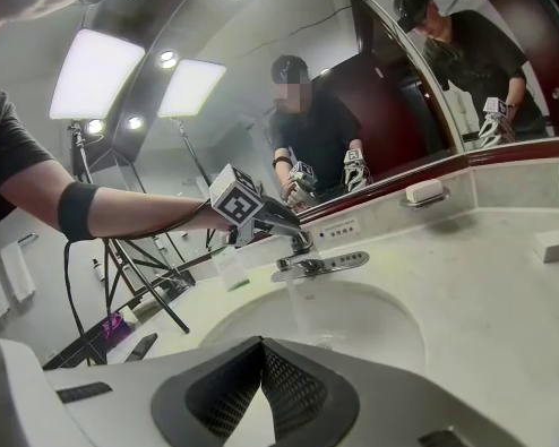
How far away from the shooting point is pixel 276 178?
2.112 m

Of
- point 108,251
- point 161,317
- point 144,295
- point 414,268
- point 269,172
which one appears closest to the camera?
point 414,268

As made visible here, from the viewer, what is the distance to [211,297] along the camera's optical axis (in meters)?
0.554

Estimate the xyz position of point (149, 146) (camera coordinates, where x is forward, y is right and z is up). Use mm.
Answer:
(1418, -1284, 834)

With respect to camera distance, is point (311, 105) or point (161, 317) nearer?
point (161, 317)

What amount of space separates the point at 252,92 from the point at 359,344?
2223 mm

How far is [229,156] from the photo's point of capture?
6.927ft

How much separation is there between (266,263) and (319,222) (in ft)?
0.831

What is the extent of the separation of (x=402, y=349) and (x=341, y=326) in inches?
6.82

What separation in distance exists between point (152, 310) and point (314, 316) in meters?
0.914

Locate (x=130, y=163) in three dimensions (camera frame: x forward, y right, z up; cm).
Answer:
(121.9, -133.2, 60.3)

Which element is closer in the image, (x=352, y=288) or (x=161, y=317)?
(x=352, y=288)

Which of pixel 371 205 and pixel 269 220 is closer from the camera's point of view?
pixel 269 220

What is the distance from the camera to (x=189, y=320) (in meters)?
0.434

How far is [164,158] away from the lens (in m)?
1.524

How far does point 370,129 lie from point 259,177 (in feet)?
4.184

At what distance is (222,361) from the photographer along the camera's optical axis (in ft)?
0.205

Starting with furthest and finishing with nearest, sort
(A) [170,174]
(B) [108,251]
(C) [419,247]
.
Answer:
(A) [170,174]
(B) [108,251]
(C) [419,247]

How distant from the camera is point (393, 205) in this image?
1.263ft

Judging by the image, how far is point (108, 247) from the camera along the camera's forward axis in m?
0.472

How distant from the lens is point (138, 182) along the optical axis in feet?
4.099

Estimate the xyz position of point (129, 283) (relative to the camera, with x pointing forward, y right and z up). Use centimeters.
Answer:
(91.2, -108.2, -40.1)

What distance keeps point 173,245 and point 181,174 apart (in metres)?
0.774
